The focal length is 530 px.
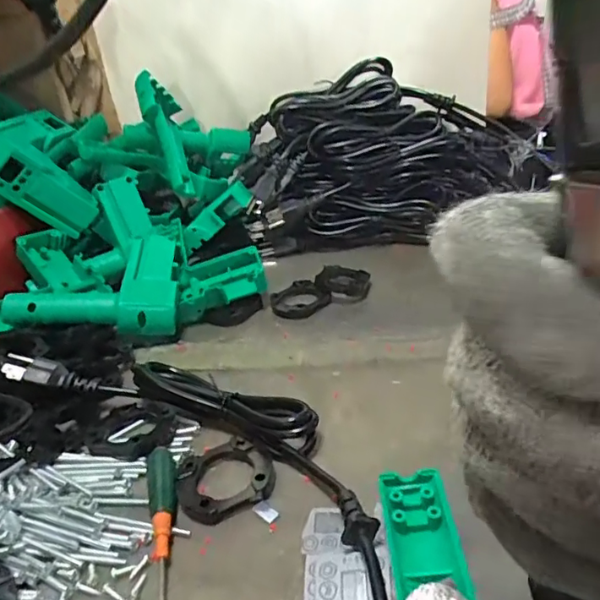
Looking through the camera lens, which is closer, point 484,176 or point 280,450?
point 280,450

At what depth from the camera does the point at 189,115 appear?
706 mm

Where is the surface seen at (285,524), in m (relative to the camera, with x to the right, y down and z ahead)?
(-0.008, 0.126, 0.298)

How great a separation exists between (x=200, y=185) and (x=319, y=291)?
0.219 meters

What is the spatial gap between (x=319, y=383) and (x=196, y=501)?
0.132 metres

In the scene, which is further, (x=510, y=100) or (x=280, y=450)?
(x=510, y=100)

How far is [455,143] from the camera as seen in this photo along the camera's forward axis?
591 millimetres

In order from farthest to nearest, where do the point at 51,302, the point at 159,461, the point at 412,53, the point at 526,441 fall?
1. the point at 412,53
2. the point at 51,302
3. the point at 159,461
4. the point at 526,441

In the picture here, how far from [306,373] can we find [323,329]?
0.063 meters

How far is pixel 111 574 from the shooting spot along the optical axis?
0.923 feet

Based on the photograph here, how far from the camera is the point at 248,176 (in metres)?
0.646

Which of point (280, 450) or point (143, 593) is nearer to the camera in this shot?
point (143, 593)

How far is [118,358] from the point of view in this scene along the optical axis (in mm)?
452

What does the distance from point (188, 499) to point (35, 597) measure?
88 mm

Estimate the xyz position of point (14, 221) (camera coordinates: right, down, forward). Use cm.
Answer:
(-29.2, -8.0, 54.2)

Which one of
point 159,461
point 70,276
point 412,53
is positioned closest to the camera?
point 159,461

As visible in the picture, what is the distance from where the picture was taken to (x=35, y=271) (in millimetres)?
530

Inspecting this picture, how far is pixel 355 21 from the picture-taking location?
0.983 metres

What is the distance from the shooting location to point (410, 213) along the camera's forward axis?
593 mm

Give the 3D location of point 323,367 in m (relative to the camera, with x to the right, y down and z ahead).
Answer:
(0.019, 0.054, 0.421)

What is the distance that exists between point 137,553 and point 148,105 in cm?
48.2

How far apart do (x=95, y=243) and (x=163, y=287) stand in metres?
0.207

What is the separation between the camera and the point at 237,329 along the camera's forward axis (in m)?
0.496
